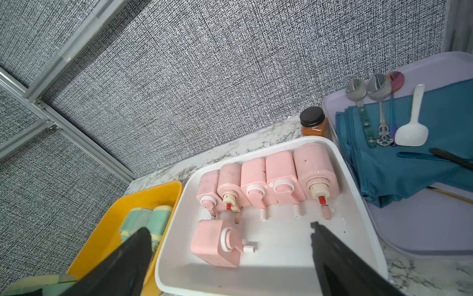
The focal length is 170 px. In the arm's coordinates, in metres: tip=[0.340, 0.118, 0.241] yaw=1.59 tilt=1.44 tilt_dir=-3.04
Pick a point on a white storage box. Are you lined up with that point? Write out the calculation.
White storage box: pixel (276, 270)
Going straight down, the gripper lands: below the picture
Error right in the picture ~ -0.046 m
Error up in the picture ~ 0.062 m
Picture right, in the arm's axes = (cos(yaw), sin(yaw)) = (cos(1.59), sin(1.59)) = (-0.019, 1.000)
Picture up, in the arm's axes = (-sin(yaw), cos(yaw)) = (-1.000, -0.019)
Move = error right * picture right + error up * picture up = -0.046 * (-0.019, 1.000) + 0.062 * (-1.000, -0.019) = (-0.061, -0.047) m
Goal = tip + move = (0.340, 0.118) + (-0.061, -0.047) = (0.279, 0.071) m
Distance to move = sqrt((-0.061)**2 + (-0.047)**2) = 0.077 m
Lined up (within 0.02 m)? 0.077 >= 0.02, so no
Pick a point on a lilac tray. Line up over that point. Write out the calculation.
Lilac tray: pixel (424, 225)
Going straight down, the gripper lands: below the picture
Error right in the picture ~ 0.164 m
Error up in the picture ~ 0.075 m
Picture right, in the arm's axes = (cos(yaw), sin(yaw)) = (cos(1.59), sin(1.59)) = (-0.019, 1.000)
Picture up, in the arm's axes = (-sin(yaw), cos(yaw)) = (-1.000, -0.019)
Move = error right * picture right + error up * picture up = 0.164 * (-0.019, 1.000) + 0.075 * (-1.000, -0.019) = (-0.078, 0.163) m
Goal = tip + move = (0.340, 0.118) + (-0.078, 0.163) = (0.262, 0.281) m
Distance to move = sqrt((-0.078)**2 + 0.163**2) = 0.181 m
Lined up before moving (within 0.02 m)? 0.181 >= 0.02, so no
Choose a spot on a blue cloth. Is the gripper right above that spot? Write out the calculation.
Blue cloth: pixel (390, 178)
Going straight down, the gripper lands: below the picture
Error right in the picture ~ 0.160 m
Error up in the picture ~ 0.127 m
Picture right, in the arm's axes = (cos(yaw), sin(yaw)) = (cos(1.59), sin(1.59)) = (-0.019, 1.000)
Picture up, in the arm's axes = (-sin(yaw), cos(yaw)) = (-1.000, -0.019)
Move = error right * picture right + error up * picture up = 0.160 * (-0.019, 1.000) + 0.127 * (-1.000, -0.019) = (-0.130, 0.158) m
Goal = tip + move = (0.340, 0.118) + (-0.130, 0.158) = (0.210, 0.276) m
Distance to move = sqrt((-0.130)**2 + 0.158**2) = 0.205 m
Lined up (within 0.02 m)? 0.205 >= 0.02, so no
